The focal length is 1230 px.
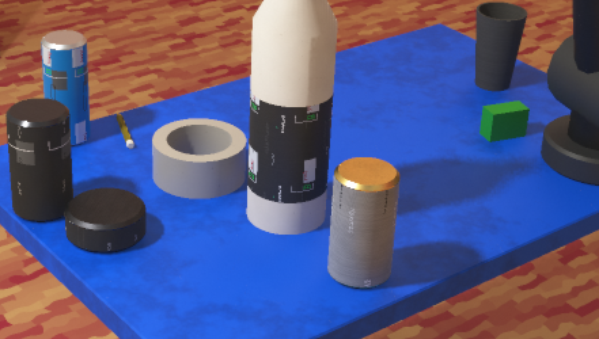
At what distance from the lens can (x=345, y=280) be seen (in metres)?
1.251

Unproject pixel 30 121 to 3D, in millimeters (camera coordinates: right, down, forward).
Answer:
(-280, -50, 1283)

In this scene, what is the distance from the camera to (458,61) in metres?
1.775

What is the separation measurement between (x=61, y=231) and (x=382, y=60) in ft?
2.031

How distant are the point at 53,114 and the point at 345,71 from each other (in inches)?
21.38

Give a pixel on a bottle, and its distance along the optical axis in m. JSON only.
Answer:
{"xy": [291, 101], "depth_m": 1.263}

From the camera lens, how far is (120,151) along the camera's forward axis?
149.1 centimetres

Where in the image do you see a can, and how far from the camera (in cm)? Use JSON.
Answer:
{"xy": [68, 77], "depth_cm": 144.6}

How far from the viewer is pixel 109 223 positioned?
128.0 cm

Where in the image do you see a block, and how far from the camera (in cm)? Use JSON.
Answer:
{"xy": [504, 121], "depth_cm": 155.0}

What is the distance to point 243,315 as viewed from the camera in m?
1.208

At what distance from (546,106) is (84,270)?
2.312 feet

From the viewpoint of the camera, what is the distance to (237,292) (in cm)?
124.2

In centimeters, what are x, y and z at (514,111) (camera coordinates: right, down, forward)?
(27.1, -7.3, 154.8)

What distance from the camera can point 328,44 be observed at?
1249 mm

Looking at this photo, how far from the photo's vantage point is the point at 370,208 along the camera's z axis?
1206 mm

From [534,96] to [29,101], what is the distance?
2.328 feet
